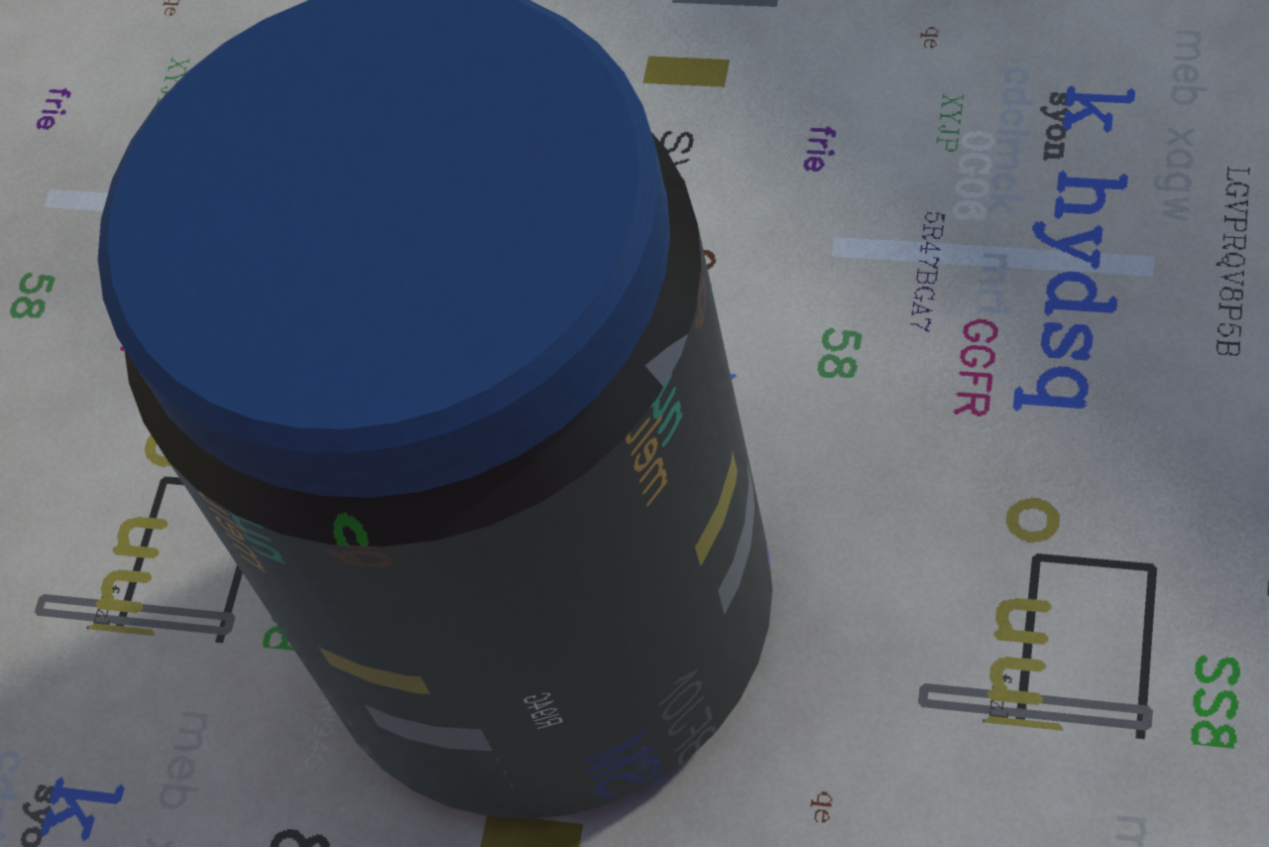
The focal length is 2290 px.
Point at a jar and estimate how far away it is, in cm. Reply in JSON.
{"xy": [450, 390], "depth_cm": 26.3}
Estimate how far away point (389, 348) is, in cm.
26.7
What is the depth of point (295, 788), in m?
0.374
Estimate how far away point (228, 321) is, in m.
0.273
